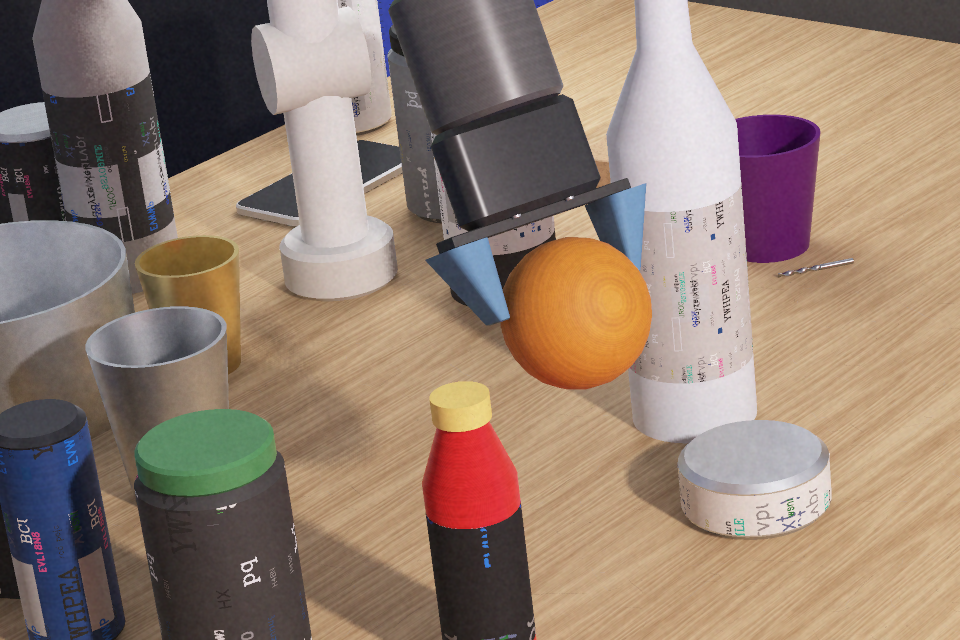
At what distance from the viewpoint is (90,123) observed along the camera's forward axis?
1798mm

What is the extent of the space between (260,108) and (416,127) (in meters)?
0.701

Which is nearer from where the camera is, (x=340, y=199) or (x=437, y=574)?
(x=437, y=574)

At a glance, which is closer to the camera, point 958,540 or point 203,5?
point 958,540

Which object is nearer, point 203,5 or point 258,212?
point 258,212

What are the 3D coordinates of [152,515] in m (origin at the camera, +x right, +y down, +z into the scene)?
(-0.164, 0.098, 1.304)

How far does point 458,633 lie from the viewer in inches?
52.22

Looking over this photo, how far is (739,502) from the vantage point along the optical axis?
1428 millimetres

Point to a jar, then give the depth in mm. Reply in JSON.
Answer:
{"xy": [220, 529], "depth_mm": 1295}

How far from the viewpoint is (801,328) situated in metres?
1.681

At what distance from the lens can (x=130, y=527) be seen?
1.533m

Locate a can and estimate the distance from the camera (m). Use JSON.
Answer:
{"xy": [754, 479], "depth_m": 1.431}

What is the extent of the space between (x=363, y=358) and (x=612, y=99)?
48.5cm

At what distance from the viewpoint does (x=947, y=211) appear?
1.829m

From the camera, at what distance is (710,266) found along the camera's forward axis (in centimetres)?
150.8

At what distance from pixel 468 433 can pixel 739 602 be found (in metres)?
0.197

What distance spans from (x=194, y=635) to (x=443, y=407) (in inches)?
7.02

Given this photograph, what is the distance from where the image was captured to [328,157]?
1772 millimetres

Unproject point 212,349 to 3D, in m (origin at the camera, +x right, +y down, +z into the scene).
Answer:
(-0.155, 0.017, 1.505)
